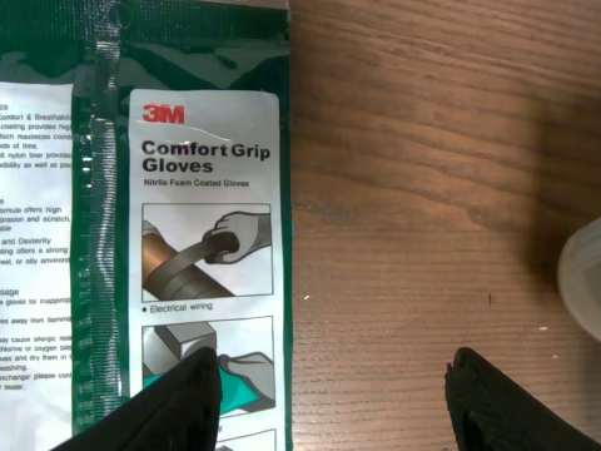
the pack depth along approach from fingertips:
90 mm
the pack in-plane end effector correction:
86 mm left and 40 mm up
